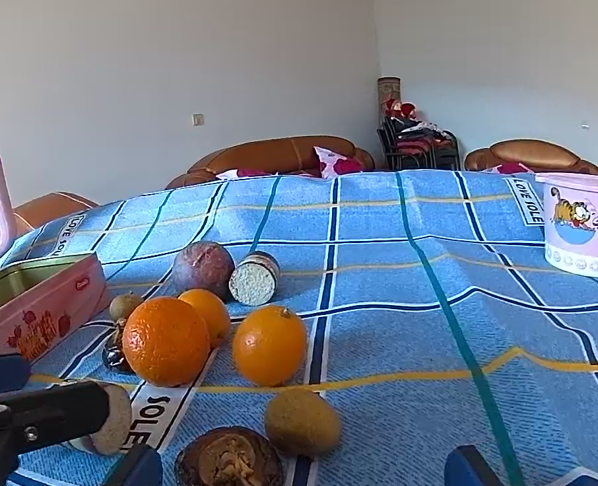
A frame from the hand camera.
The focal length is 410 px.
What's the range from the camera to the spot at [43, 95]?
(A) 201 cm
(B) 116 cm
(A)
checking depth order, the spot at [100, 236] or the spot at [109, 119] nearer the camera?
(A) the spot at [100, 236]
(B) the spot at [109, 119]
(A)
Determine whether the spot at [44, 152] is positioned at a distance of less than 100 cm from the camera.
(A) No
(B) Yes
(A)
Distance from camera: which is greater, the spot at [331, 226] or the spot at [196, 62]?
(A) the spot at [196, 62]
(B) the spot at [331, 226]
(A)
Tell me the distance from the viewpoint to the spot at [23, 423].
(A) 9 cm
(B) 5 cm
(A)
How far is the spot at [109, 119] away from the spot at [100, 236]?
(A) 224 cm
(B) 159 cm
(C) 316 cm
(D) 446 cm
(A)
